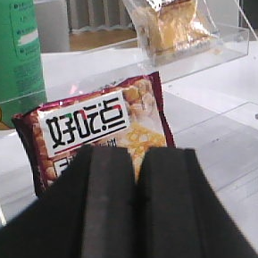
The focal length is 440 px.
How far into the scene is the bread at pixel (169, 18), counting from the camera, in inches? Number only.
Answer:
18.4
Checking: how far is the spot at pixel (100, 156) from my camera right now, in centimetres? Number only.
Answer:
10.8
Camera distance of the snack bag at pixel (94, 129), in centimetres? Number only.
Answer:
37.0
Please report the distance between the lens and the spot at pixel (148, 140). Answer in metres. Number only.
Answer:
0.401
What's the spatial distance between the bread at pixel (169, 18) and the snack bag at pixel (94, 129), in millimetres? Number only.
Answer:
173
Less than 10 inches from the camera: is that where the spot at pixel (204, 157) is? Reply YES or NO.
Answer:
NO.
